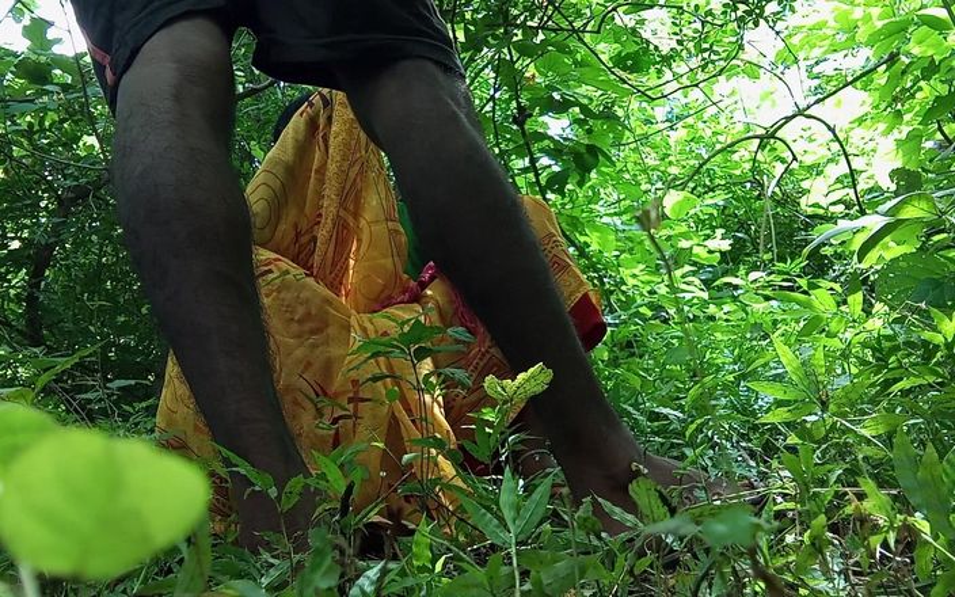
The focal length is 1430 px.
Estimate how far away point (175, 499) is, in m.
1.122
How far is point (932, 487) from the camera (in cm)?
174.3
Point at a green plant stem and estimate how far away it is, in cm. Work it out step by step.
Pixel: (678, 305)
Edges: (649, 228), (702, 377)
Span in the image = sqrt((702 - 649)**2 + (377 - 228)**2) = 158 px
True span ~ 18.0 cm
Depth = focal length * true span / span in the image = 1430 * 18.0 / 158 = 162.9 cm
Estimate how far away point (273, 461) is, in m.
2.295
